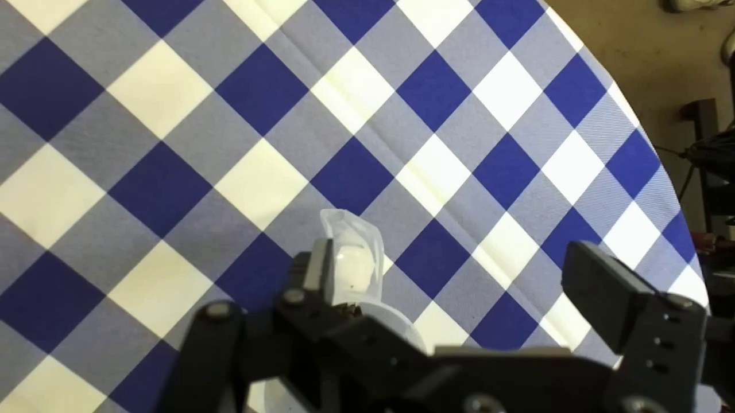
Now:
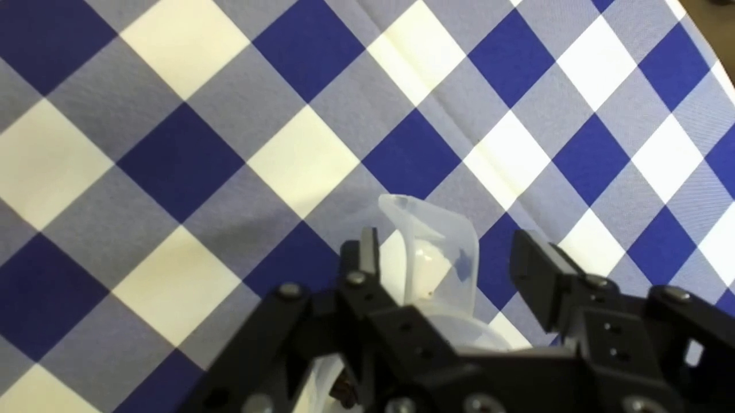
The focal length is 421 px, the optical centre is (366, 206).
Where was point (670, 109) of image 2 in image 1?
[573, 126]
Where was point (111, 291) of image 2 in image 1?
[106, 295]
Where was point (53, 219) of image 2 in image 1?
[57, 240]
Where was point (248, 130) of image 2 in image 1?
[215, 160]
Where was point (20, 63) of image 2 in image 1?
[27, 117]
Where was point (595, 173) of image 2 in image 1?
[510, 182]
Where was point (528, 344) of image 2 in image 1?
[462, 330]
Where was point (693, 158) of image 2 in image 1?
[596, 165]
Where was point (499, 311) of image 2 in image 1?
[432, 300]
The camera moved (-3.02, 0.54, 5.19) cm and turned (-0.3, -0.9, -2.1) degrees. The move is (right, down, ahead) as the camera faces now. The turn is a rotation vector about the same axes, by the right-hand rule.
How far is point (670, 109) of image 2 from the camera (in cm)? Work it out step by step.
Same point in image 1: (573, 126)
Lens distortion: small
With the camera's turn undone = (573, 126) rotated by (0.3, 0.9, 2.1) degrees = (584, 131)
Disparity in x = 584 - 670 = -86 px
Pixels from centre = 584 - 366 = 218 px
Depth = (focal length × move right - pixels from centre × move ahead) / disparity = (421 × (-3.02) - 218 × 5.19) / (-86) = (-1271.42 - 1131.42) / (-86) = -2402.84 / (-86) = 27.9 cm
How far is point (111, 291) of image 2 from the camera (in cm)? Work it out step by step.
Same point in image 1: (106, 295)
Lens distortion: small
With the camera's turn undone = (106, 295) rotated by (0.3, 0.9, 2.1) degrees = (112, 283)
Disparity in y = 283 - 291 = -8 px, too small to triangulate
Depth ≈ 20.2 cm
